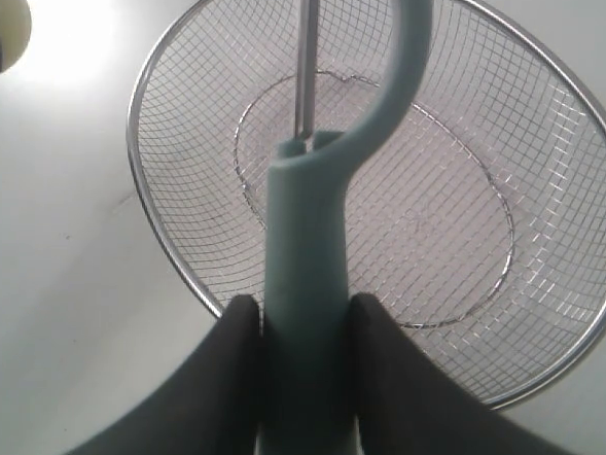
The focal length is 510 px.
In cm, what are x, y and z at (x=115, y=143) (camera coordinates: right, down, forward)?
(-15.9, -7.1, 42.7)

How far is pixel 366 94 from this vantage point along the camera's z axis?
1.144 ft

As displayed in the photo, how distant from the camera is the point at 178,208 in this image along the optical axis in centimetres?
37.6

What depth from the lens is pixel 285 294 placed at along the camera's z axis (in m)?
0.104

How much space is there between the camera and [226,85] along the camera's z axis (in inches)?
15.05

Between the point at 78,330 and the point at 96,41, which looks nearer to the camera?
the point at 78,330

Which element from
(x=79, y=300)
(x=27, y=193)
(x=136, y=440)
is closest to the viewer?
(x=136, y=440)

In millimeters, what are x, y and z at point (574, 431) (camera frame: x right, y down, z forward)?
(128, 96, 249)

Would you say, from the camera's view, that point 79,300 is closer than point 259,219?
No

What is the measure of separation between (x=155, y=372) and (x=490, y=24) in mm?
295

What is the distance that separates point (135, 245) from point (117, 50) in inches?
7.87

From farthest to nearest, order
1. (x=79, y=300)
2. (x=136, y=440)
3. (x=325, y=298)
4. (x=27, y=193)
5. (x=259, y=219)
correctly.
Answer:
(x=27, y=193)
(x=79, y=300)
(x=259, y=219)
(x=325, y=298)
(x=136, y=440)

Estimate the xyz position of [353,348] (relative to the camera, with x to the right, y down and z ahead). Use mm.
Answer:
(9, 22, 95)

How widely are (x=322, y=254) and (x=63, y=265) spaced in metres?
0.357

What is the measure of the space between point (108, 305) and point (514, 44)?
1.042ft

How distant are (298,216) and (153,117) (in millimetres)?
300

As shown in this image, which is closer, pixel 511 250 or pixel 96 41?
pixel 511 250

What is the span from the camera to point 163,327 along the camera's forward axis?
351 mm

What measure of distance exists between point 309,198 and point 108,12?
47.4cm

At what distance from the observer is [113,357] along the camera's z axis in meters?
0.358

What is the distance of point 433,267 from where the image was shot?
0.974 ft

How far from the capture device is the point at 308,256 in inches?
4.09

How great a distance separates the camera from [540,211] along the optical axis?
0.282 metres
